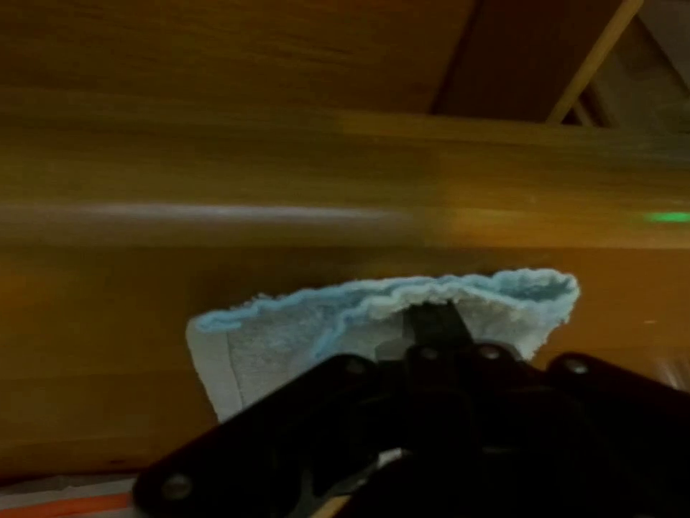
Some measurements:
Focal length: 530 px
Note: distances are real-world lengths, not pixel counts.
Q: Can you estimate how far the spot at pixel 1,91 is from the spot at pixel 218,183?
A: Around 6 centimetres.
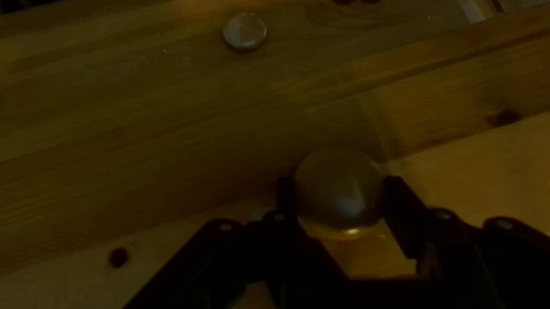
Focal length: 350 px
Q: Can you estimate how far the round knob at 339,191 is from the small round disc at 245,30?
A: Around 25 centimetres.
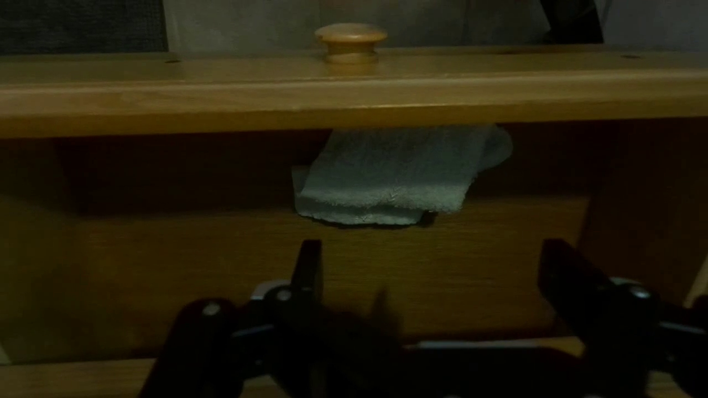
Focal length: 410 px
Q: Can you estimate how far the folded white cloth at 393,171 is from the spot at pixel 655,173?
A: Around 20 centimetres.
